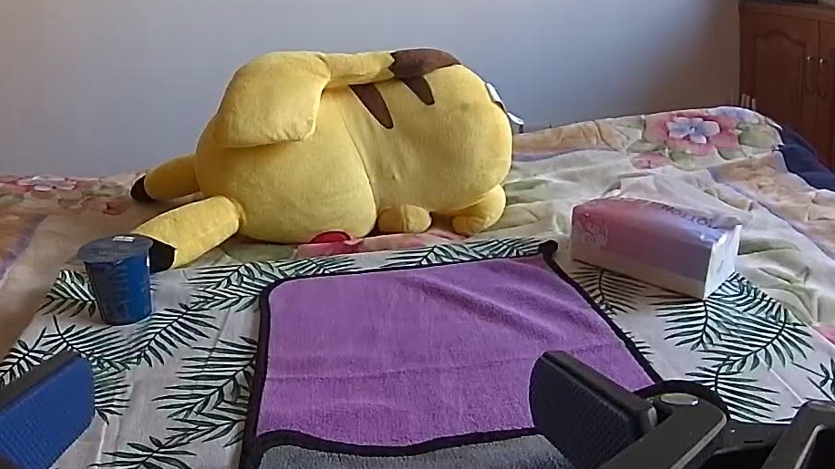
Q: Two boxes are each made to snugly fit one item, the yellow plush toy or the pink tissue pack. Which box is made for the yellow plush toy, the bigger box or the smaller box?
A: the bigger box
Q: Name the side of the yellow plush toy where the blue cup isn't, left or right.
A: right
Q: Of the pink tissue pack or the yellow plush toy, which one would someone be wrong to call the one on the right in this photo?
A: the yellow plush toy
Q: In a Cartesian frame with y pointing up over the image, would subtracting the y of the yellow plush toy from the y of the pink tissue pack give a positive or negative number?
A: negative
Q: Drawing a vertical line through the pink tissue pack, how many of the blue cup and the pink tissue pack lie strictly to its left in the picture: one or none?
A: one
Q: Which would take more copies to span the length of a table: the pink tissue pack or the yellow plush toy?
A: the pink tissue pack
